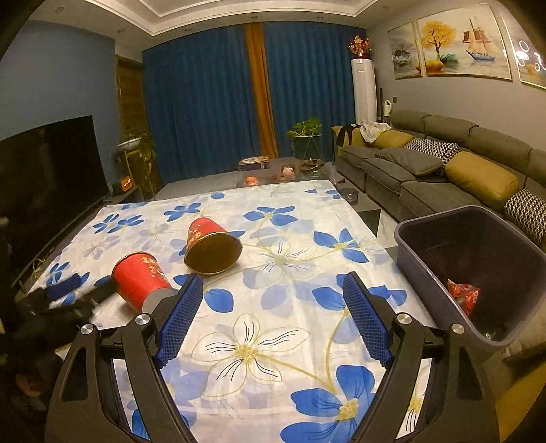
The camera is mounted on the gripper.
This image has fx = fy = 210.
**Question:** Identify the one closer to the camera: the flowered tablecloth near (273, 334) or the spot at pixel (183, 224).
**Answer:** the flowered tablecloth near (273, 334)

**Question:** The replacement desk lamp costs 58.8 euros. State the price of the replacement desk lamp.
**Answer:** 58.8 euros

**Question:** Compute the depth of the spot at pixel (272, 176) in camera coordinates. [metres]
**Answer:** around 1.38 m

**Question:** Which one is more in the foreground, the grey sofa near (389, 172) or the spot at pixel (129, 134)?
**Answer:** the grey sofa near (389, 172)

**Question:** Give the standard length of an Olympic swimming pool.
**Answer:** 50 metres

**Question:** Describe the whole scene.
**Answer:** A living room is seen from behind a dark two-fingered gripper facing a table with a floral cloth, on which two red and black rounded objects rest. A sofa with cushions runs along the right side beneath framed pictures, and an open bin stands next to the table. Long curtains cover the back wall, and a large dark screen is on the left.

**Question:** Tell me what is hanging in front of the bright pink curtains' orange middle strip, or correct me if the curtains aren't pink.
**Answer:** The curtains aren't pink; they are blue.

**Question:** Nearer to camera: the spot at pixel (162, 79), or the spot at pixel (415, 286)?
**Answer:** the spot at pixel (415, 286)

